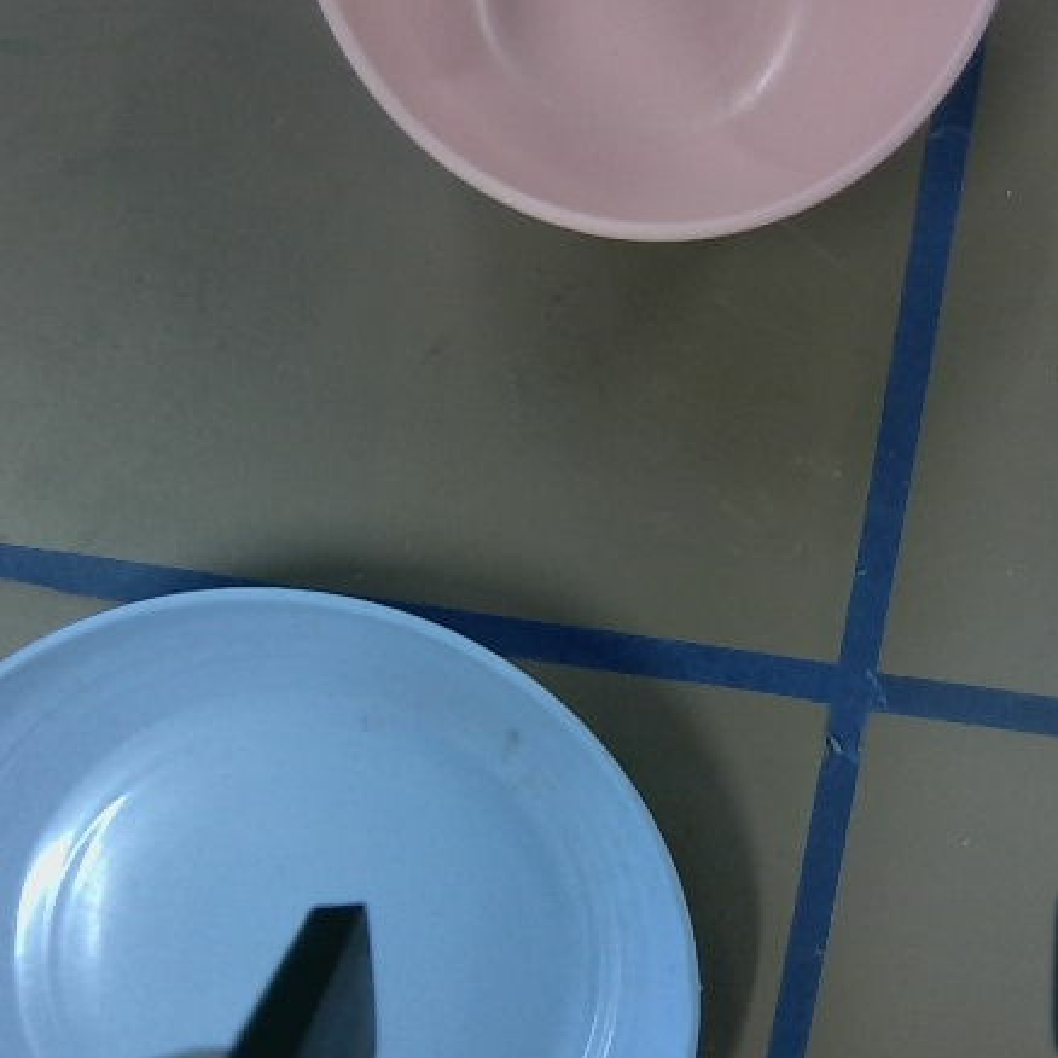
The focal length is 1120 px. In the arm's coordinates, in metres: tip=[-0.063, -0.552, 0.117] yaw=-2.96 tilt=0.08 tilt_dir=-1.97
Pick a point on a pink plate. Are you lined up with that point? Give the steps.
Pink plate: pixel (658, 90)
Where the gripper would land: (652, 732)
Error right in the picture: about 0.003 m
Error up in the picture: about 0.150 m
Picture right, in the arm's axes = (cos(yaw), sin(yaw)) = (cos(-2.96), sin(-2.96)) = (-0.984, -0.181)
Picture up, in the arm's axes = (-sin(yaw), cos(yaw)) = (0.181, -0.984)
Move = error right * picture right + error up * picture up = 0.003 * (-0.984, -0.181) + 0.150 * (0.181, -0.984) = (0.024, -0.148) m
Target = tip + move = (-0.063, -0.552) + (0.024, -0.148) = (-0.039, -0.700) m
Length of the move = sqrt(0.024^2 + (-0.148)^2) = 0.150 m
Lined up (within 0.02 m)? 0.150 >= 0.02, so no
